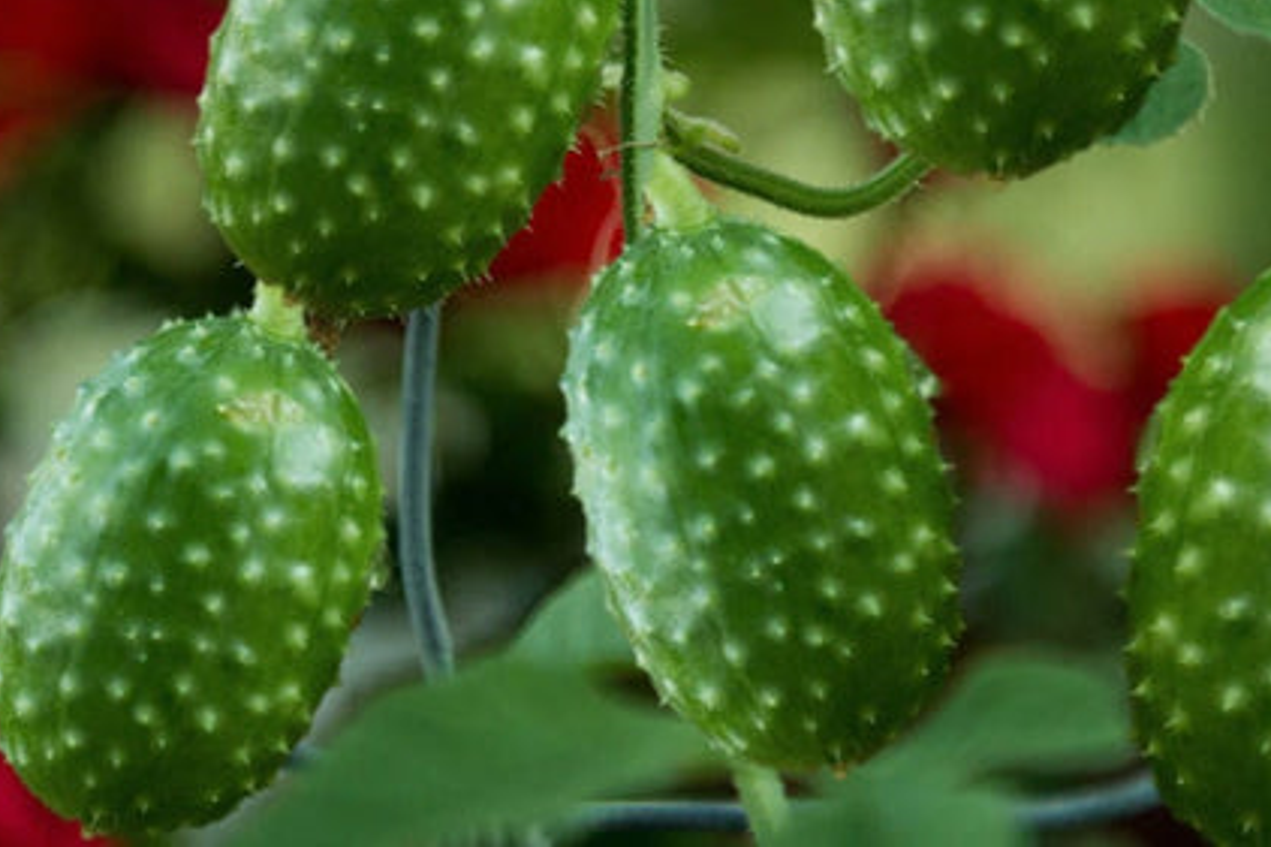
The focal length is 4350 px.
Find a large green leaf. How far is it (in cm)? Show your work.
Pixel: (474, 758)
Endpoints: (239, 836), (691, 727)
Apparent span = sqrt((691 - 239)**2 + (836 - 727)**2) = 465 px
Actual span ~ 3.6 cm
Distance from the camera = focal length * actual span / apparent span = 4350 * 3.6 / 465 = 33.7 cm
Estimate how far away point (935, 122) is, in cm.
40.7
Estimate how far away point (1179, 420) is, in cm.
41.1
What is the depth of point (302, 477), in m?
0.427
